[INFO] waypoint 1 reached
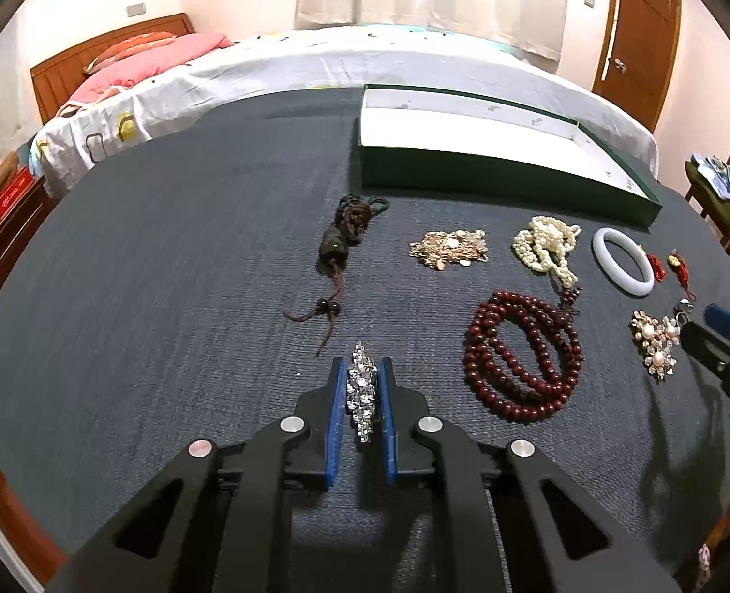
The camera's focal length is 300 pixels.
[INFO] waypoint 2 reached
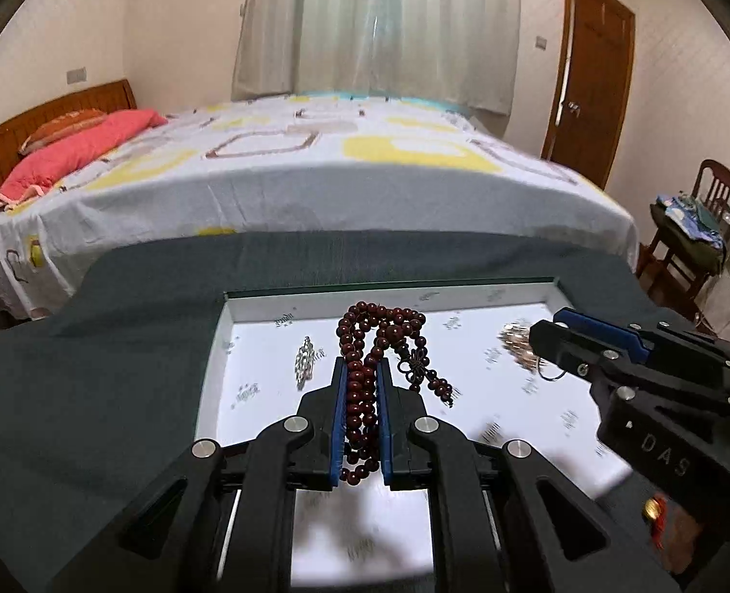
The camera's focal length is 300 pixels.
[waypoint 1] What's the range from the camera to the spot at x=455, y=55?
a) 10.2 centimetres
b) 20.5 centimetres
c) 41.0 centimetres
c)
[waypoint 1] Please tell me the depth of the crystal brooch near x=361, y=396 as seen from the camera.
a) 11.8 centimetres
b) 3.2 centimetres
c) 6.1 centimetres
a)
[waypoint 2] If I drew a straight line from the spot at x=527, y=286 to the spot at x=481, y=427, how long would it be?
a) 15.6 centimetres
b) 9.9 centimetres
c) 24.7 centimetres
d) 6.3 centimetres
a)
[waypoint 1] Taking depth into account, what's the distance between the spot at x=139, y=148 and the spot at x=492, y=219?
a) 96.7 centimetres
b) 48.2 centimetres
b)
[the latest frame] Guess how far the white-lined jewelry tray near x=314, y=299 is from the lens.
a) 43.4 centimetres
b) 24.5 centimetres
b)
